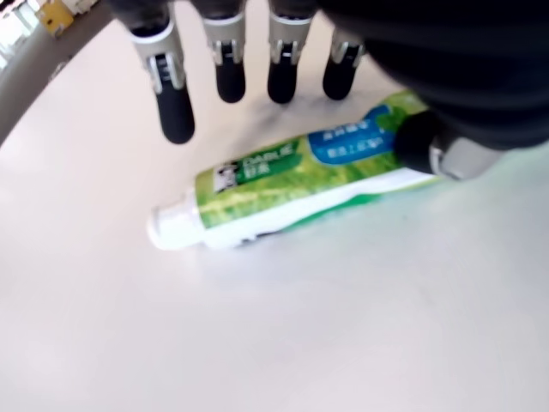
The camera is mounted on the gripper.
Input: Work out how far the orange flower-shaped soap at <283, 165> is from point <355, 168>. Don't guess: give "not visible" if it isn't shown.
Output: not visible
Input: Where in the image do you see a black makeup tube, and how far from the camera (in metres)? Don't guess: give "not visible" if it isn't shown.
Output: not visible
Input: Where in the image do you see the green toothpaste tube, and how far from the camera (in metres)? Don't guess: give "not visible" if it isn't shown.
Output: <299, 181>, 0.119 meters
